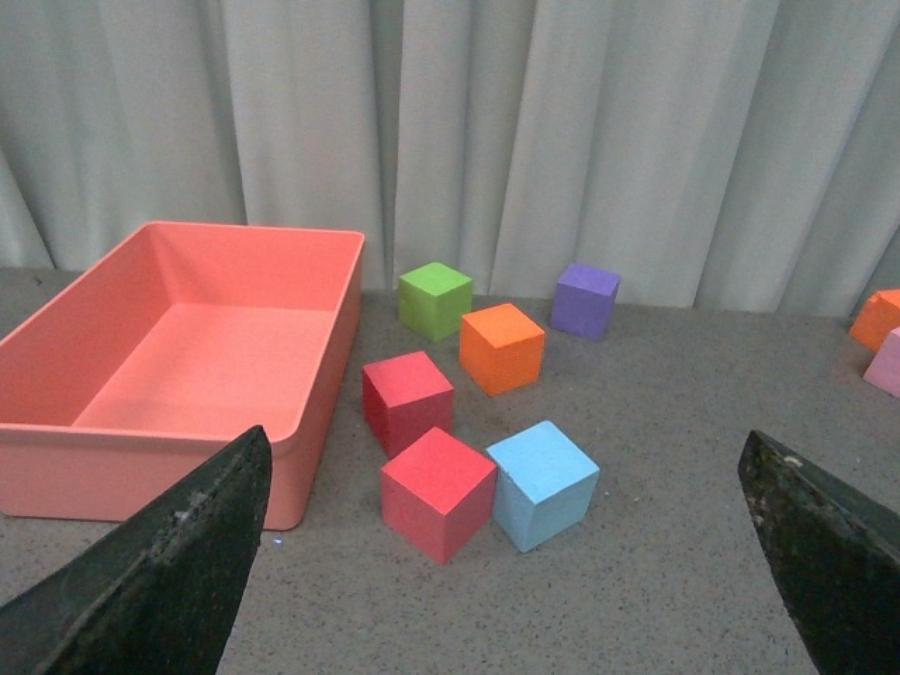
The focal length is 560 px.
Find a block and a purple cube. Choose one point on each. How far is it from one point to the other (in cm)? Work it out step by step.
Block: pixel (439, 485), depth: about 38.4 cm
Purple cube: pixel (585, 288), depth: about 63.3 cm
Offset in the image plane: about 22.6 cm
Depth offset = 63.3 - 38.4 = 24.9 cm
Distance = sqrt(offset in the image plane^2 + depth offset^2) = sqrt(22.6^2 + 24.9^2) = 33.6 cm
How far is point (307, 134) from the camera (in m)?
0.637
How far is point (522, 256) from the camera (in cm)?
71.0
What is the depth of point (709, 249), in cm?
70.9
